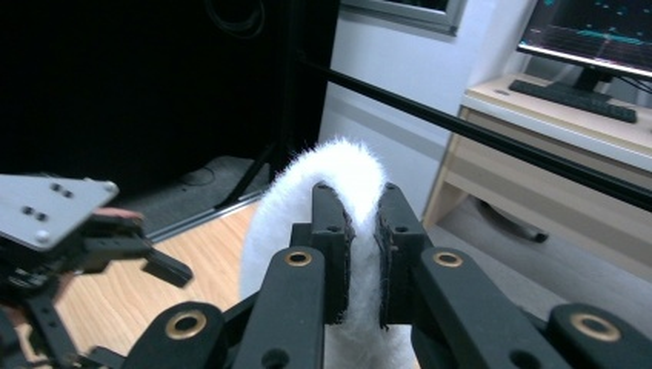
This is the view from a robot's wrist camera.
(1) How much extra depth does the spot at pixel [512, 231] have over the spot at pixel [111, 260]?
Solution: roughly 149 cm
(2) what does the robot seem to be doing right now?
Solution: gripping something soft and white
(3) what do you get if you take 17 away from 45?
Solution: 45 minus 17 is 28.
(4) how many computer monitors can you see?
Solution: there's one monitor, at the top right.
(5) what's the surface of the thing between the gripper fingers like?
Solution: it's white and fuzzy, like plush or fur.
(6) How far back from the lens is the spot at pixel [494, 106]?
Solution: roughly 119 cm
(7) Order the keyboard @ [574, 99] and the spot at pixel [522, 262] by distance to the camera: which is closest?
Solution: the keyboard @ [574, 99]
